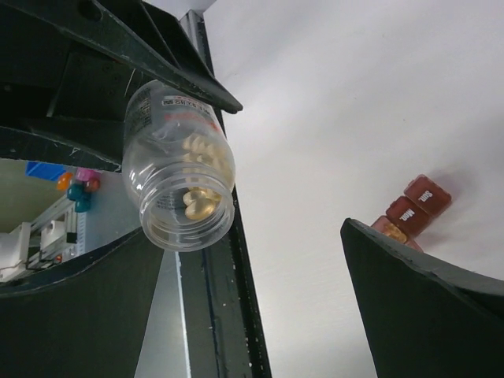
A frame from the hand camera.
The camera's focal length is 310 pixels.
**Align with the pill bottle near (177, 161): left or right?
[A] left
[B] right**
A

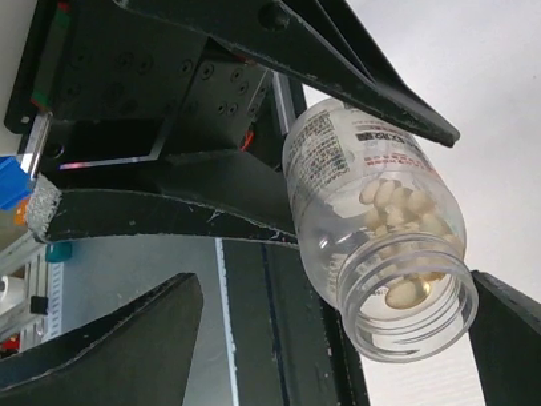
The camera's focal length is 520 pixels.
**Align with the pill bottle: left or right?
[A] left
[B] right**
B

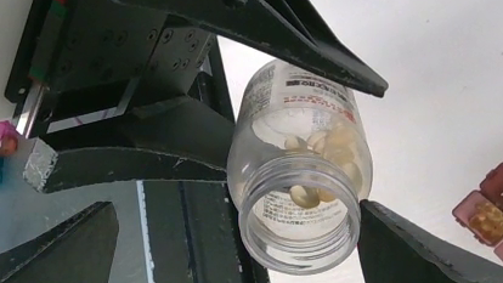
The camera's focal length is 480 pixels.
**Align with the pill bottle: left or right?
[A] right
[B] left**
A

